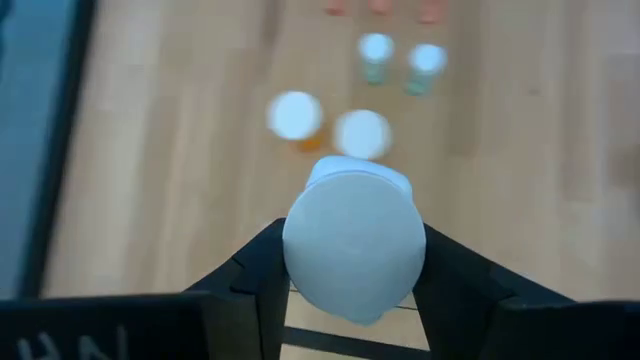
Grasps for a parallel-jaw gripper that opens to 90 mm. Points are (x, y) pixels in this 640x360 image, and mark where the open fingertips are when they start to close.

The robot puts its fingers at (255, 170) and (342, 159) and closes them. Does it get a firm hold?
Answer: No

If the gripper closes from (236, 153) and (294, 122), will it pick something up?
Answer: No

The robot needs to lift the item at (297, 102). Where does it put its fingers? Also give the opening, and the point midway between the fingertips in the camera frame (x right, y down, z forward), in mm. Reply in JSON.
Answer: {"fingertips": [[271, 141], [330, 109]], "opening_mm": 65, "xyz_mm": [-22, -56, 317]}

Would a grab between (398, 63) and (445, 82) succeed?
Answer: Yes

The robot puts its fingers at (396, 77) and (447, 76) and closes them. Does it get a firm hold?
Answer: Yes

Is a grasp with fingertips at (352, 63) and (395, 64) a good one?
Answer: Yes

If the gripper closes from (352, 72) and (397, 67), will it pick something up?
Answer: Yes

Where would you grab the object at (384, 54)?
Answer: [[351, 61], [397, 65]]

